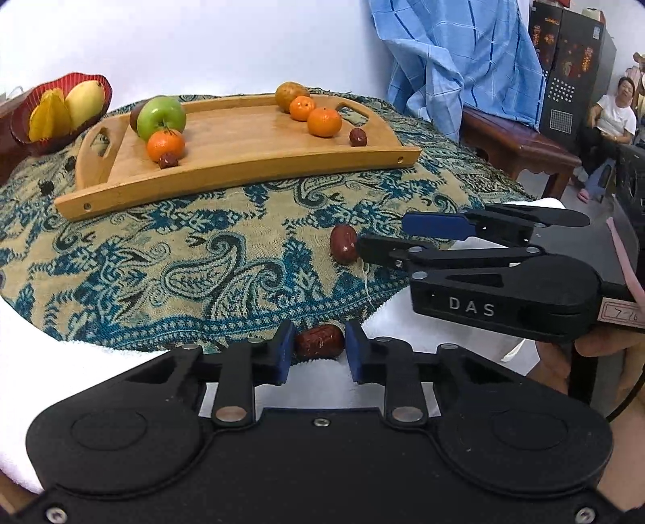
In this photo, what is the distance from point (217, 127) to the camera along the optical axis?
349 mm

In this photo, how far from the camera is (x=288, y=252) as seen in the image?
213 mm

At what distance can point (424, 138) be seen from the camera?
0.457 m

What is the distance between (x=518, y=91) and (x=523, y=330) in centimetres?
117.9

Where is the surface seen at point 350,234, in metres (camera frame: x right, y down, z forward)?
(0.021, -0.014, 0.214)

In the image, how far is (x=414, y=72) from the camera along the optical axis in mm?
714

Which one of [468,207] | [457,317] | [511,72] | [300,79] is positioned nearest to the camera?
[457,317]

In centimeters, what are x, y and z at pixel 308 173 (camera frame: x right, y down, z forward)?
(-1.1, -7.7, 28.3)

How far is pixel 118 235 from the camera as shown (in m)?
0.197

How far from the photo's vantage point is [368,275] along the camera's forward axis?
0.701 ft

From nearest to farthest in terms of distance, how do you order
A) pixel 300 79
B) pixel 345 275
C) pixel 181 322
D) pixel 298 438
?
pixel 298 438 < pixel 181 322 < pixel 345 275 < pixel 300 79

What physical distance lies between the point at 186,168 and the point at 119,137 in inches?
7.36

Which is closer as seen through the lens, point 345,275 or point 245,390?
point 245,390

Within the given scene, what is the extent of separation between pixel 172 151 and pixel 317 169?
14.3cm

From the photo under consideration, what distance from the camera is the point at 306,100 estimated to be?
37.5 cm

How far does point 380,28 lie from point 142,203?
0.732m

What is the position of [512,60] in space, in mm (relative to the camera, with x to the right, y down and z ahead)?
(692, -698, 745)

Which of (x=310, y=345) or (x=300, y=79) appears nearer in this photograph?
(x=310, y=345)

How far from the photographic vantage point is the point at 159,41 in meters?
0.491

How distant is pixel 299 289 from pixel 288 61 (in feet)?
2.307

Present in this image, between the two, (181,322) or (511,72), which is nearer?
(181,322)

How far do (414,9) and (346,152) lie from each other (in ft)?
2.271

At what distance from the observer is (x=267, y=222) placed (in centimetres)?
23.1
